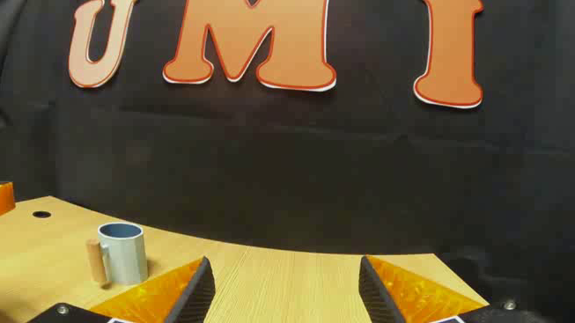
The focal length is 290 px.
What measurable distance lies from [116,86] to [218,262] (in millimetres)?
515

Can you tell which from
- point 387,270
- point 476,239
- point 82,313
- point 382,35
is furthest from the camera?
point 476,239

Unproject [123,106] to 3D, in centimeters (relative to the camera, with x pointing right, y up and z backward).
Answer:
(-38.9, 14.2, -57.7)

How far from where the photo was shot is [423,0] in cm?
42.2

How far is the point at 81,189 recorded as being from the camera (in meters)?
0.66

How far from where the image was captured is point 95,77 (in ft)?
1.89

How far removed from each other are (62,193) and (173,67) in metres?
0.60

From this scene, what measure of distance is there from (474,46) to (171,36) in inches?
25.16

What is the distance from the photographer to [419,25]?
0.44m

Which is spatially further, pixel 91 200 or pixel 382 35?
pixel 91 200

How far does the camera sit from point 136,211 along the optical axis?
0.63 meters

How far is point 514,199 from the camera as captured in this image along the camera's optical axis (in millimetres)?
489

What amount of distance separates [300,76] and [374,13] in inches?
8.05

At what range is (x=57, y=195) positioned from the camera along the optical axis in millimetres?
681

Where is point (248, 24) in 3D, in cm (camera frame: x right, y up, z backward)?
(-7.6, 30.6, -49.2)

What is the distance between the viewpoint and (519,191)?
481mm

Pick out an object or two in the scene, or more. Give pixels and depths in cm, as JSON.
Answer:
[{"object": "mug", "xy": [121, 253], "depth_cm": 36.4}]

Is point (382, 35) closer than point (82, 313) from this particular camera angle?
No
